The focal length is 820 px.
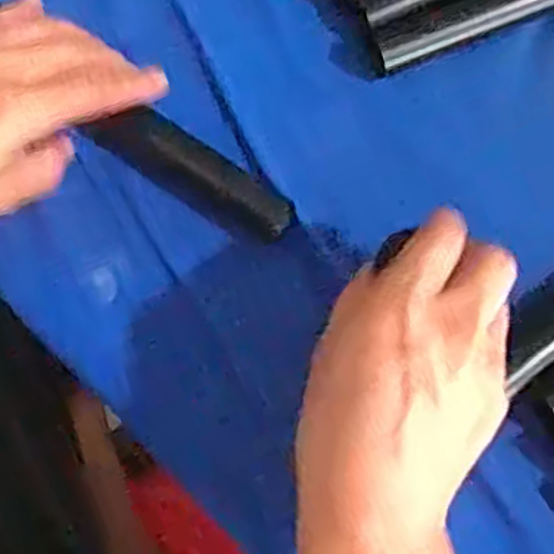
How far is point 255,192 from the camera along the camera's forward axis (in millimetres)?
440

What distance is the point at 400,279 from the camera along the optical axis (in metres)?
0.329

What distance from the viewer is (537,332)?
41.4 centimetres

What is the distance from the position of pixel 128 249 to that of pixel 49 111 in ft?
0.284

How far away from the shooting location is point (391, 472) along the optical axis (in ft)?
1.021

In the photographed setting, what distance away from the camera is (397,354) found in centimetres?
31.6

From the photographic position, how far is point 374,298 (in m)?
0.330

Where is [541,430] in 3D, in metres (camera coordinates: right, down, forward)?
(0.129, 0.075, 0.401)

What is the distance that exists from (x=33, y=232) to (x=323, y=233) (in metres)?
0.152

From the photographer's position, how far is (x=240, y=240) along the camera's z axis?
43.8 cm

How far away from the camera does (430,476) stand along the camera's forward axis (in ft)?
1.056

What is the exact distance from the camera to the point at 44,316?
430mm

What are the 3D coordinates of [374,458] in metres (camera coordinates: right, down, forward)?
(0.037, 0.069, 0.313)

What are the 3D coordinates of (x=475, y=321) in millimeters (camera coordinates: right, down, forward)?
(79, 18, 328)
